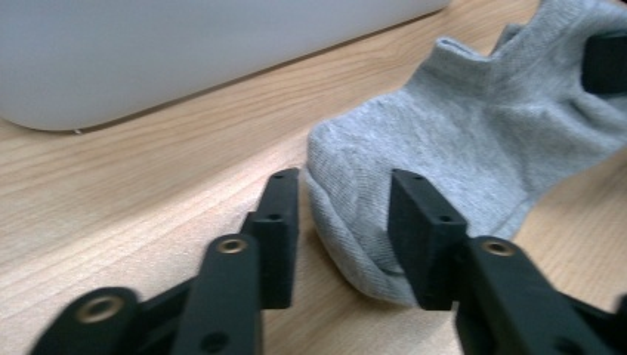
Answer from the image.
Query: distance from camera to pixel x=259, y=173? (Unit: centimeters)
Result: 13cm
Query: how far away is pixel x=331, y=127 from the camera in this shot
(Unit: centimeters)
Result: 13cm
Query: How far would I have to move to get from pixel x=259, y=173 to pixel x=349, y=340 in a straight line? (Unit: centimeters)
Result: 7cm
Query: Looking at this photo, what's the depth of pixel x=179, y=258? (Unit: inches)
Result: 4in
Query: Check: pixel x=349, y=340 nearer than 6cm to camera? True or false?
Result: false
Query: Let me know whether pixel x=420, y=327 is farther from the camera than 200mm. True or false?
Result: false
